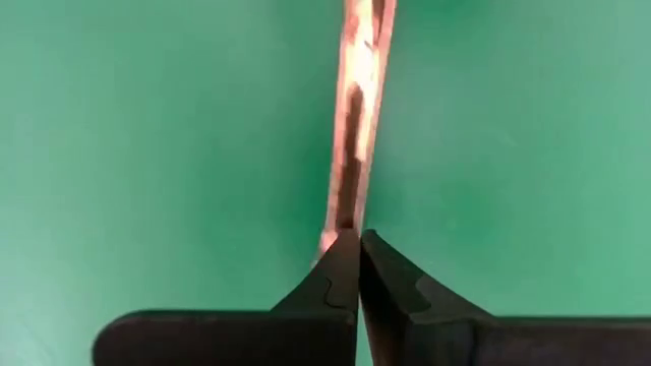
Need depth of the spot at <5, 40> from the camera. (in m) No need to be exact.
around 0.11 m

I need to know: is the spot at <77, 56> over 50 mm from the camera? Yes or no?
yes

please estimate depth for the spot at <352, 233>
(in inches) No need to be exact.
around 4 in

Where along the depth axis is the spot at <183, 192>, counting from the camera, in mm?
around 115 mm

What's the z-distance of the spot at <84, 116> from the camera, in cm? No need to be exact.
around 11 cm

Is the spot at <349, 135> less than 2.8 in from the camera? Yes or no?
no

